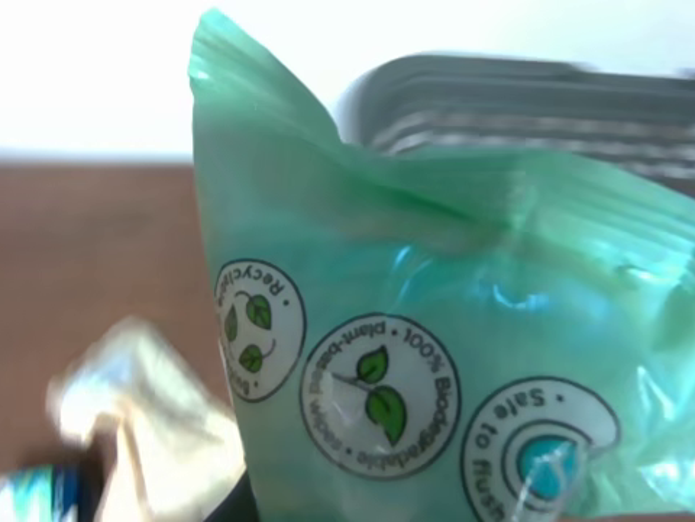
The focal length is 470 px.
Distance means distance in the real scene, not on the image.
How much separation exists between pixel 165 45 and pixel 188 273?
25.1cm

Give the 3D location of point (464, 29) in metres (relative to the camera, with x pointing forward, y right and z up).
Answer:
(0.482, 0.119, 0.237)

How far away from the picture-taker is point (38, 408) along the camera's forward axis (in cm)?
47.6

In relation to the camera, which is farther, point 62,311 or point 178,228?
point 178,228

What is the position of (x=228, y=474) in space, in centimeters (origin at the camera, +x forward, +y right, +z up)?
(45.1, -11.6, -20.7)

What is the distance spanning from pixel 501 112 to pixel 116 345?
449 mm

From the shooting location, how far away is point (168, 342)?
1.703ft

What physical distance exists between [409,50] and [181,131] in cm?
29.9

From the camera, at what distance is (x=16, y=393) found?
1.581ft

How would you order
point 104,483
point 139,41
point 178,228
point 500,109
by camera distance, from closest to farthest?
point 500,109, point 104,483, point 139,41, point 178,228

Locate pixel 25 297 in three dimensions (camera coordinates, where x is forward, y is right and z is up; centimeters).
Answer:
(53.4, -37.2, -4.3)

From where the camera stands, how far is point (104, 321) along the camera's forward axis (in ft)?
1.73

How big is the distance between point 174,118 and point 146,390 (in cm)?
32.3

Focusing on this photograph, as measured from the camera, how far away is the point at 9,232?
0.57m

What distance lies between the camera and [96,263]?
561 mm

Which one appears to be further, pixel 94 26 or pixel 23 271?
pixel 23 271

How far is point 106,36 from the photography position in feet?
1.55

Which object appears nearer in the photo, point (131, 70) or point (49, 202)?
point (131, 70)

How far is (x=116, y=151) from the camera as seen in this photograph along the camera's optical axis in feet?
2.04

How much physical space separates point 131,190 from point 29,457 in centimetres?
32.9

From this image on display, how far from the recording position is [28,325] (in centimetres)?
51.8

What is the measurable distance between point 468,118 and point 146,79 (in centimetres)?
35.8

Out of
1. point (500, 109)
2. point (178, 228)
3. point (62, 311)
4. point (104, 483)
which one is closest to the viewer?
point (500, 109)
